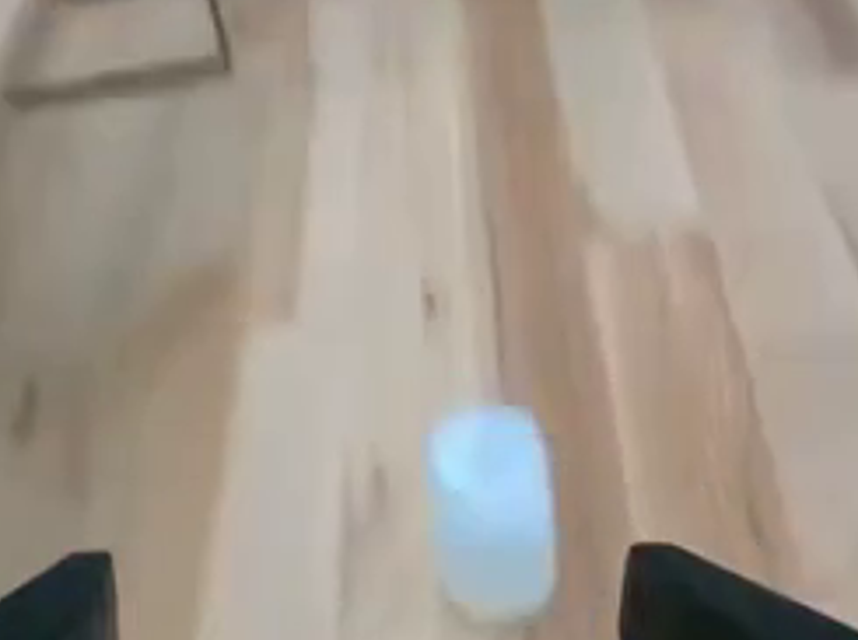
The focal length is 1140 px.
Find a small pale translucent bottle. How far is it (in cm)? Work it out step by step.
Location: (481, 456)
Opposite edges: (436, 521), (551, 508)
Size in pixels = √((551 - 436)² + (521 - 508)²) = 116 px
True size ≈ 3.0 cm
Distance = focal length × true size / size in pixels = 1140 × 3.0 / 116 = 29.5 cm
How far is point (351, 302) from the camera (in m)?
0.44
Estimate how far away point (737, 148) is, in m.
0.45
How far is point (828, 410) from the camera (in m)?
0.35
